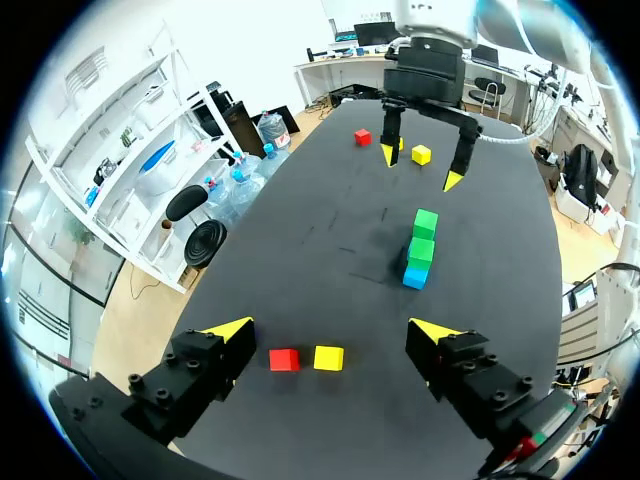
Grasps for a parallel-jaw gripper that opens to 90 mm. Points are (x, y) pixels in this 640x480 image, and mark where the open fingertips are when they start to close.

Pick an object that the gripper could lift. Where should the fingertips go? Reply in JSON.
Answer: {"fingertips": [[312, 357], [351, 359]]}

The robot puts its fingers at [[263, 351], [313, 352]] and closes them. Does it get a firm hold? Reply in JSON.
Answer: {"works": true}

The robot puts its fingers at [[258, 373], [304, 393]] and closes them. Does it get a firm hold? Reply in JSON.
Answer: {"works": false, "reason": "misses"}

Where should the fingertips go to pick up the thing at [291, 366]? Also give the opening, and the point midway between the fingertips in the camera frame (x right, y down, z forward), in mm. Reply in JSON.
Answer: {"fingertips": [[272, 379], [304, 342]], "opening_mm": 74, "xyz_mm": [-58, 163, 256]}

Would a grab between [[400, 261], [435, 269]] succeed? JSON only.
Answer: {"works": true}

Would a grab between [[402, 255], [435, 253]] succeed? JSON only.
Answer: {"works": true}

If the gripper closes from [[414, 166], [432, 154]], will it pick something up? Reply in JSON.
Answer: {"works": true}

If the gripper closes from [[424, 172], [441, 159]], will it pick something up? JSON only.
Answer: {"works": false, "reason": "misses"}

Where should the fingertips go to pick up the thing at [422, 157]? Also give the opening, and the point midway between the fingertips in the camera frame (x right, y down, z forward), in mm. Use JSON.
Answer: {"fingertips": [[409, 164], [432, 154]], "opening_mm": 76, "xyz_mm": [203, -188, 407]}

